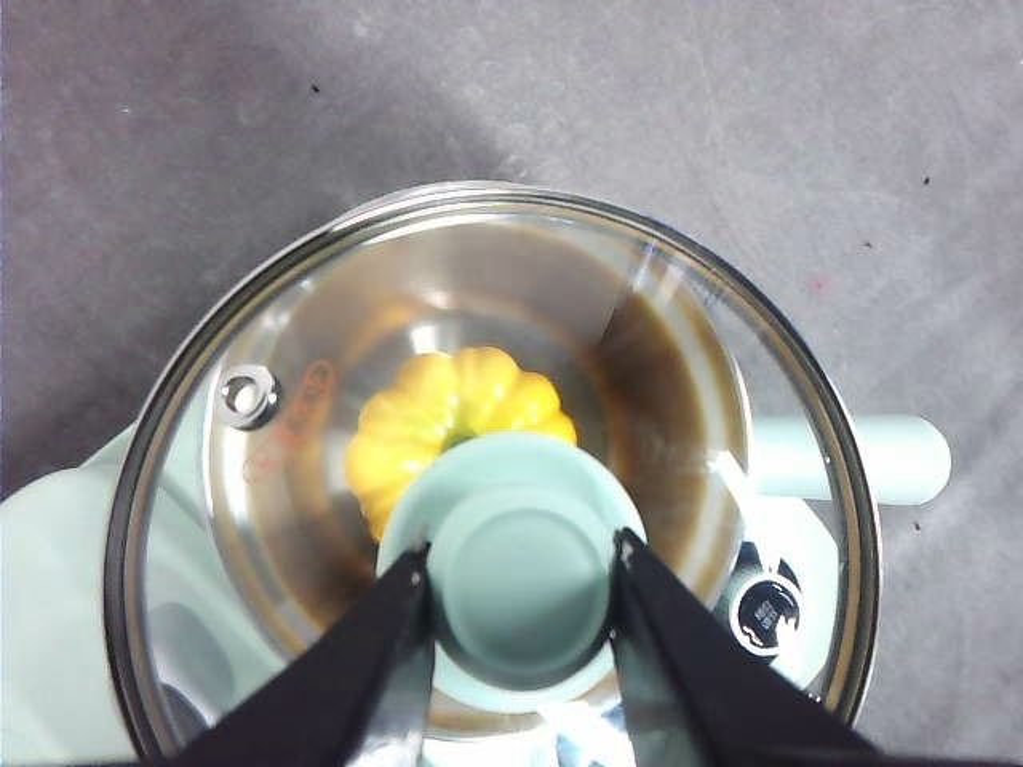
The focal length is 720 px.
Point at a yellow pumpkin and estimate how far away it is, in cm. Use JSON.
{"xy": [445, 400], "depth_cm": 16.8}
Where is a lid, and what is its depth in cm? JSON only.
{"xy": [449, 318], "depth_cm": 17.1}
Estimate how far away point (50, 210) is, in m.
0.33
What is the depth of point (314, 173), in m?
0.35
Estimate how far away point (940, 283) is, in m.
0.39
